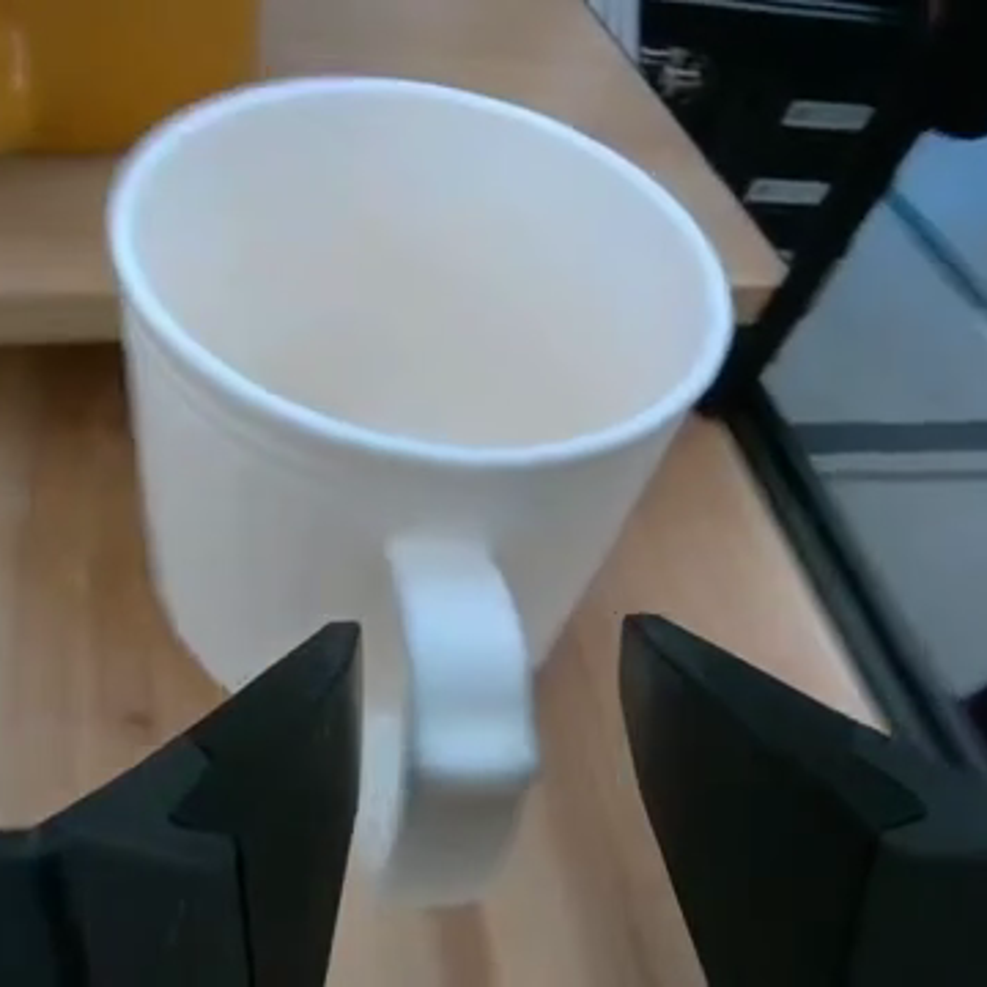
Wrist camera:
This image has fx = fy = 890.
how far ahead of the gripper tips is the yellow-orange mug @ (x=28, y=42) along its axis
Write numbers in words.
nine centimetres

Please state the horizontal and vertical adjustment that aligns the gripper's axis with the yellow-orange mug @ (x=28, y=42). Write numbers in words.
left by eight centimetres; up by eight centimetres

